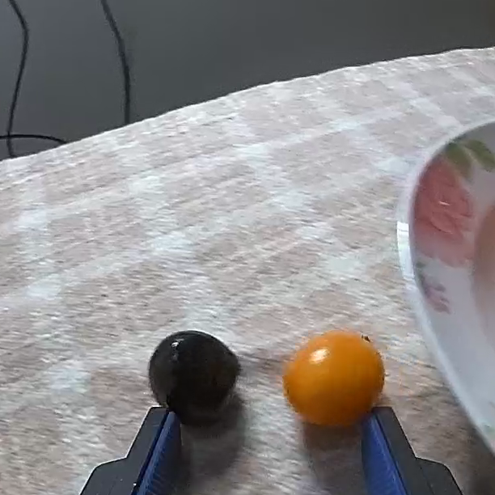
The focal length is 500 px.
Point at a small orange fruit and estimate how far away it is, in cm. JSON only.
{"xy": [332, 377], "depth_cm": 10.9}
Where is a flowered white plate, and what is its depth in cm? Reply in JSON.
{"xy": [453, 272], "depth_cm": 12.9}
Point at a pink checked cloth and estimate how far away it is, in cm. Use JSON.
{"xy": [23, 272], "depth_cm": 16.6}
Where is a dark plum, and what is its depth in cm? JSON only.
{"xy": [194, 374], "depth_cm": 11.8}
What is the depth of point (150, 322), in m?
0.152
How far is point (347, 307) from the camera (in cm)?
15.4
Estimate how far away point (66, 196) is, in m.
0.193
